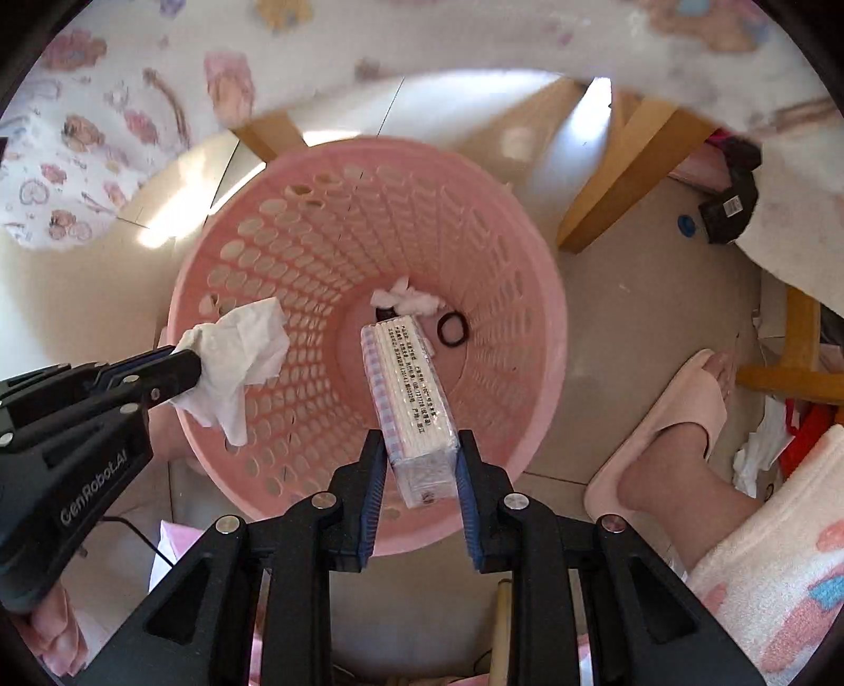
Input: For a two-finger grasp, how wide is the small packet? Roughly is fine.
Output: 25 millimeters
Input: How far does the small packet lie from the point of view of this shot? Roughly is fine.
Output: 114 millimeters
Input: The small packet — real length? Roughly is fine.
Output: 83 millimeters
